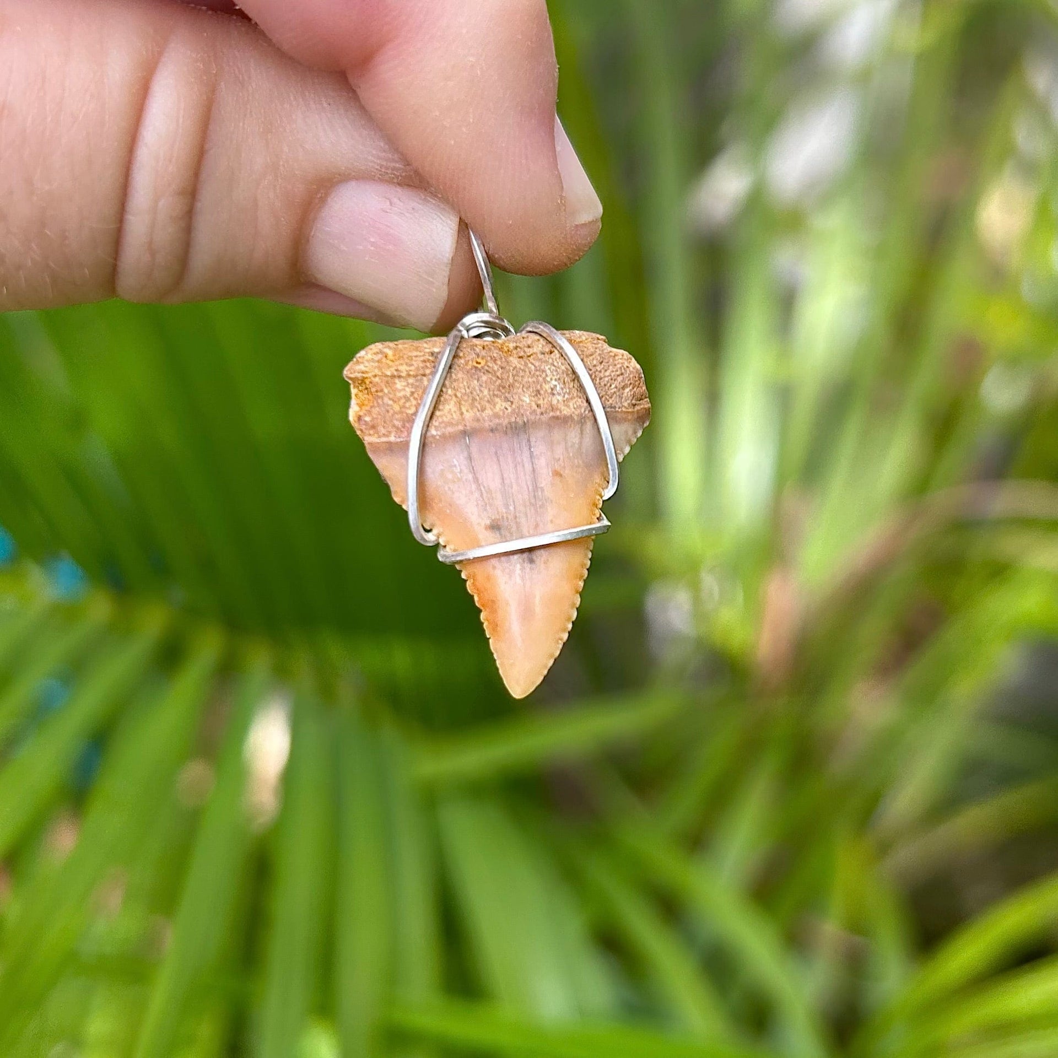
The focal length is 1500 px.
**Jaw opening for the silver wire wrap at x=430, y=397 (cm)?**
Roughly 1.7 centimeters

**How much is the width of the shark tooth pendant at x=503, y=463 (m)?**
Roughly 0.023 meters

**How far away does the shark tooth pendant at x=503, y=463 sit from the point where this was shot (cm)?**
Roughly 13.1 centimeters

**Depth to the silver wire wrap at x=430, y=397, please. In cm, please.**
Roughly 12.8 centimeters

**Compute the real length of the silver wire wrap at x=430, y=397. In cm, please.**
Roughly 2.8 centimeters

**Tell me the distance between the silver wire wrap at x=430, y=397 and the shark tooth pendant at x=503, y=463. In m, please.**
Roughly 0.009 meters

